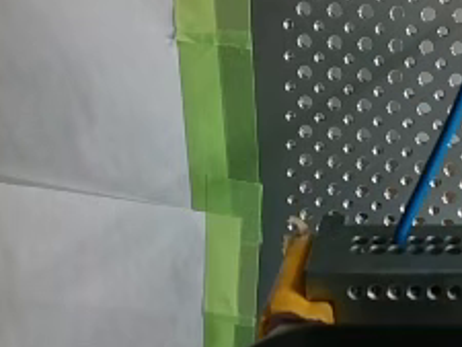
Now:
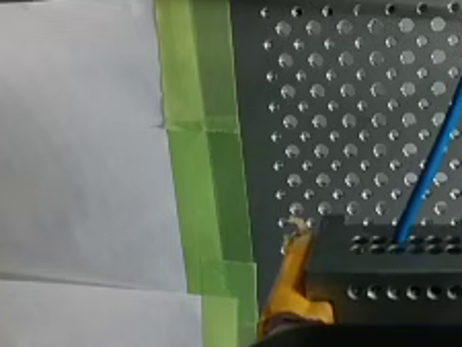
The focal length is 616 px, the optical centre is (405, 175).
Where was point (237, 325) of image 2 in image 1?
[239, 245]
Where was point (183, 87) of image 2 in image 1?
out of view
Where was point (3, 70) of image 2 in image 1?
out of view
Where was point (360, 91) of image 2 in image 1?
[378, 13]
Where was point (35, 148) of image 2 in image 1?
[42, 52]
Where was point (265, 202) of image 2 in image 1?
[274, 122]
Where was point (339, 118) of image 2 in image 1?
[355, 40]
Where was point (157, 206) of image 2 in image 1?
[164, 119]
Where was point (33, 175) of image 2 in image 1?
[39, 79]
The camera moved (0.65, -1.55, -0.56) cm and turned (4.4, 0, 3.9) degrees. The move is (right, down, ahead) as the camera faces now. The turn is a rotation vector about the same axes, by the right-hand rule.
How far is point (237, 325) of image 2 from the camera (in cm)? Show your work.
Same point in image 1: (239, 245)
Lens distortion: small
With the camera's turn undone = (239, 245) rotated by (-4.4, 0, -3.9) degrees = (244, 305)
Disparity in y = 305 − 325 = -20 px
Pixels from centre = 305 − 175 = 130 px
Depth = (focal length × move down − pixels from centre × move ahead) ÷ disparity = (616 × (-1.55) − 130 × (-0.56)) ÷ (-20) = (-954.8 − (-72.8)) ÷ (-20) = -882 ÷ (-20) = 44.1 cm
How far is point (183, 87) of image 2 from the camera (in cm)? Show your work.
Same point in image 1: out of view, so can't triangulate
Estimated depth ≈ 41.3 cm
